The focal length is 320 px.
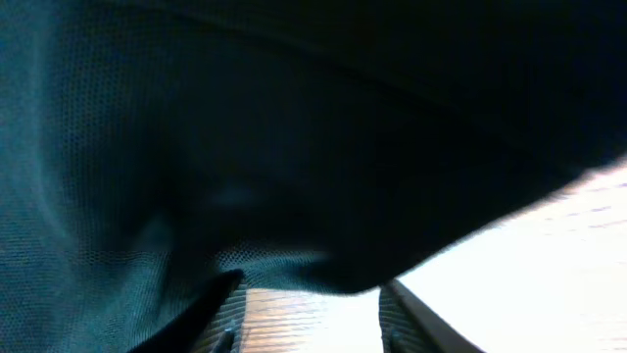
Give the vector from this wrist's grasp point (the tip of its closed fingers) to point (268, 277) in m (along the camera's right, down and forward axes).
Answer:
(-0.013, -0.003, 0.003)

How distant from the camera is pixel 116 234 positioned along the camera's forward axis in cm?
8.0

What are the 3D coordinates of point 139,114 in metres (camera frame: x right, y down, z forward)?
(-0.035, -0.013, 0.064)

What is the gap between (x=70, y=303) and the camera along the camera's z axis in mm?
96

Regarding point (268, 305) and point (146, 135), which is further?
point (268, 305)

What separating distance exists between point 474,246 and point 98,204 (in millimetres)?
102

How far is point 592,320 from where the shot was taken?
0.390 ft

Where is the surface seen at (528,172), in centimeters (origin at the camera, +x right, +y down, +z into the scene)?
(4.8, -0.1, 7.1)

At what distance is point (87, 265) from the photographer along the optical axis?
0.086m

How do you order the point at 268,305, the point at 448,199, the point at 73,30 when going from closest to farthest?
the point at 73,30, the point at 448,199, the point at 268,305

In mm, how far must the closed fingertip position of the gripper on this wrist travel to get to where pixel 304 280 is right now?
6

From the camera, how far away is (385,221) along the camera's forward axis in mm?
81

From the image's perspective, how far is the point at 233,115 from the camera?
65 millimetres

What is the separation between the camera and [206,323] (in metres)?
0.064

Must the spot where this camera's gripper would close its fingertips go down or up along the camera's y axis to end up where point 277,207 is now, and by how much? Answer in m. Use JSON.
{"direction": "up", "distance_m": 0.026}

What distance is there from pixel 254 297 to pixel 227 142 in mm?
74

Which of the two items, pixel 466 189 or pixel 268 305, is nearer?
pixel 466 189

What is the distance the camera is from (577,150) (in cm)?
6.7

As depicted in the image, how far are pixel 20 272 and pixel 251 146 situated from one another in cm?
8.2

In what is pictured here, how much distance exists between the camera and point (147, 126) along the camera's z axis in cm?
6.6

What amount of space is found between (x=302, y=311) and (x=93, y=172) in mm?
89

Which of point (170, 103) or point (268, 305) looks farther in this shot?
point (268, 305)

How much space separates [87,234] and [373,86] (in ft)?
0.255

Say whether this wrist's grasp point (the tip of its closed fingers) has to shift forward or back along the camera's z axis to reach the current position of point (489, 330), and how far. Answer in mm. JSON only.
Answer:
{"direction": "forward", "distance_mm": 33}

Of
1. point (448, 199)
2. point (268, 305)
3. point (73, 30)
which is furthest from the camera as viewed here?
point (268, 305)

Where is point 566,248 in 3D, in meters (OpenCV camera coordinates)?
(0.075, 0.021, 0.093)

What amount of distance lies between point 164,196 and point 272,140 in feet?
0.103
